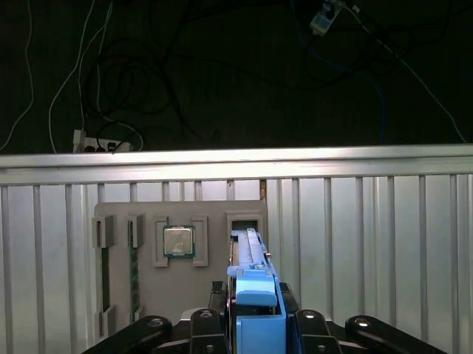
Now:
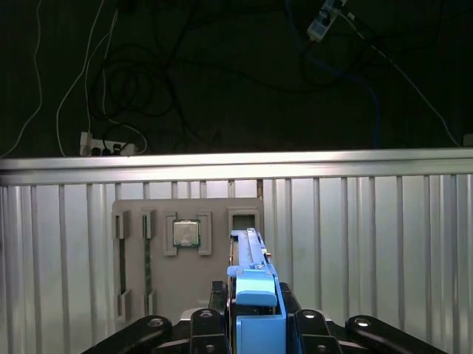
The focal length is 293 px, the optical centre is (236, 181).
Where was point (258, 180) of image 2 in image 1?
[261, 180]
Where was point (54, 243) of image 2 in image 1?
[28, 252]
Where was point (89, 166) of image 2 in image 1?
[68, 164]
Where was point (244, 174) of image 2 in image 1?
[245, 173]
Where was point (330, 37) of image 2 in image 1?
[334, 31]
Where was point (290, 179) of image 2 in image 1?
[297, 179]
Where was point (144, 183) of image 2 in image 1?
[131, 183]
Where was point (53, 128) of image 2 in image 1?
[45, 126]
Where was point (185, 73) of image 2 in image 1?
[183, 68]
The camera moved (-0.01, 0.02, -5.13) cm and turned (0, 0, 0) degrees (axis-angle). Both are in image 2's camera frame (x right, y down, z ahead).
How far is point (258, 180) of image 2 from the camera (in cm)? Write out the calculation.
In image 1: (261, 180)
Lens distortion: small
Without the rotation = (261, 180) rotated by (0, 0, 0) degrees = (261, 180)
Shift in x = 261 − 258 = 3 px, too small to triangulate
Depth ≈ 41.4 cm
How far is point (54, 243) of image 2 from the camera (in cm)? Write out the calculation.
In image 1: (28, 252)
Lens distortion: small
Without the rotation = (28, 252) rotated by (0, 0, 0) degrees = (28, 252)
Shift in x = 28 − 54 = -26 px
Pixels from centre = 28 − 236 = -208 px
Depth = (focal length × move right − pixels from centre × move ahead) ÷ shift = (293 × (-0.01) − (-208) × (-5.13)) ÷ (-26) = (-2.93 − 1067.04) ÷ (-26) = -1069.97 ÷ (-26) = 41.2 cm
